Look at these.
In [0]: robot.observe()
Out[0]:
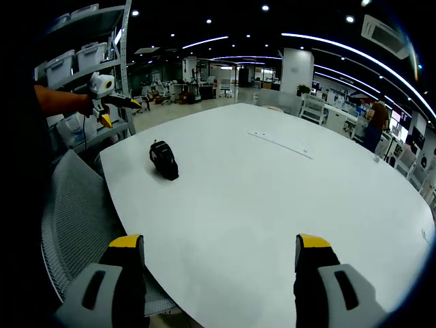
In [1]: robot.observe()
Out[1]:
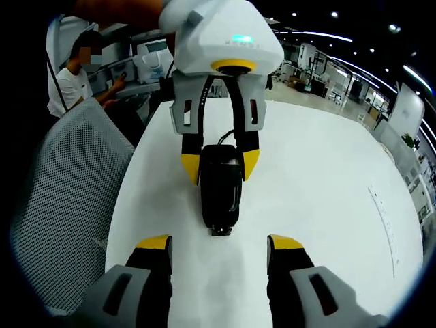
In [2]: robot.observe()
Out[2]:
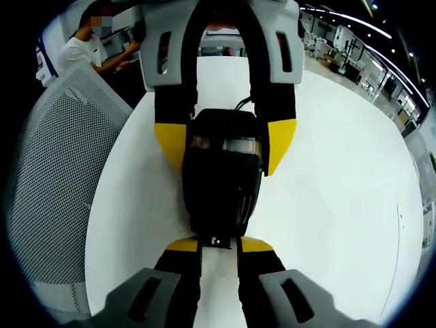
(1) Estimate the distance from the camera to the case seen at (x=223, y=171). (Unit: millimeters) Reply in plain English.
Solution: I'd estimate 71 mm.
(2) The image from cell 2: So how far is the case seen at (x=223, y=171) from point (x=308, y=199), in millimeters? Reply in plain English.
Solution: 124 mm
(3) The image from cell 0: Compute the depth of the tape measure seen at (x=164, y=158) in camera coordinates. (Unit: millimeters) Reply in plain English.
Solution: That's 345 mm.
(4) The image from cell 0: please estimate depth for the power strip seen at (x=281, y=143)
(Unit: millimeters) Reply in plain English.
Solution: 549 mm.
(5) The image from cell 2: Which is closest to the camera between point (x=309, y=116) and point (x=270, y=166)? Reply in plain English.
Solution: It looks like point (x=270, y=166) is nearer.
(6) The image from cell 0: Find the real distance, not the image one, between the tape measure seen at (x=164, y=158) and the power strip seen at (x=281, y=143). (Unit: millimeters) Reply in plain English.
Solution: It comes to 453 mm.
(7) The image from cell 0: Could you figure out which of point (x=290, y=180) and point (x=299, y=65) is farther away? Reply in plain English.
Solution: The more distant is point (x=299, y=65).
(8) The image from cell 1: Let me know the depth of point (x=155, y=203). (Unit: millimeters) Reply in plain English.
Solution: Point (x=155, y=203) sits about 200 mm away.
